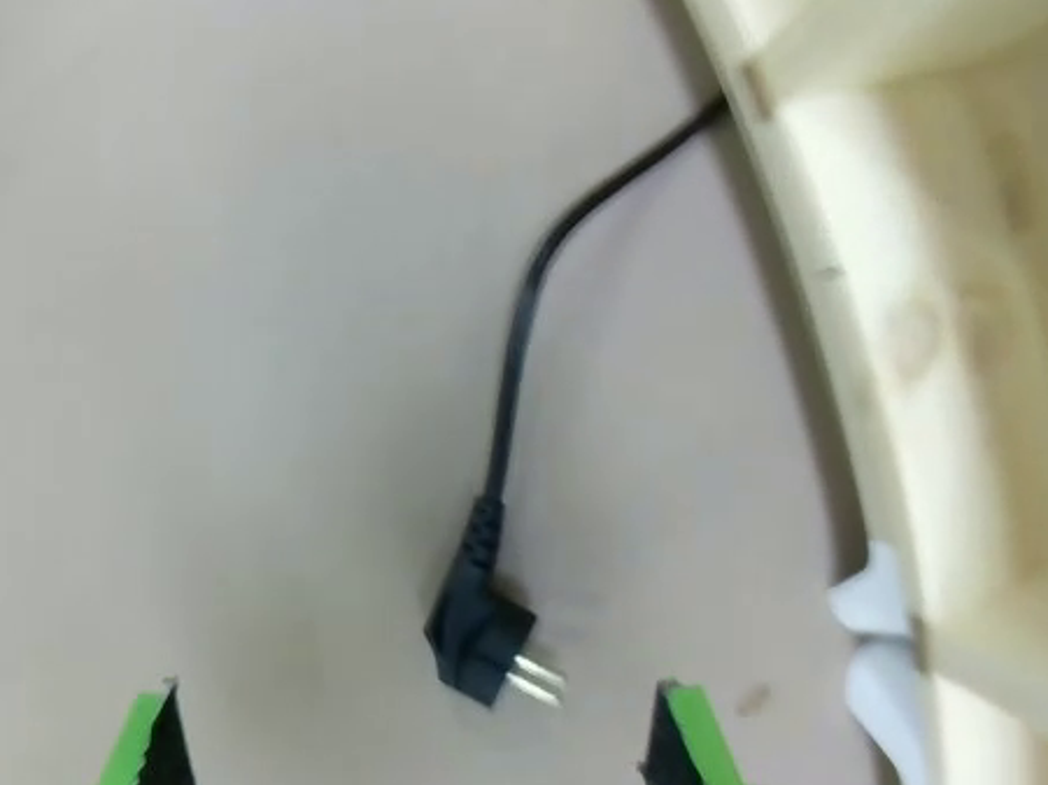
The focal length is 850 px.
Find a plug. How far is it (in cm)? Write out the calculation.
Pixel: (478, 630)
Opposite edges: (426, 632), (516, 601)
Span in the image = √((516 − 426)² + (632 − 601)²) = 95 px
Physical span ≈ 3.2 cm
Depth = focal length × physical span ÷ span in the image = 850 × 3.2 ÷ 95 = 28.6 cm
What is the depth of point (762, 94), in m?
0.232
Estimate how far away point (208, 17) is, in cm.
28.8
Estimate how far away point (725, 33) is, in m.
0.237
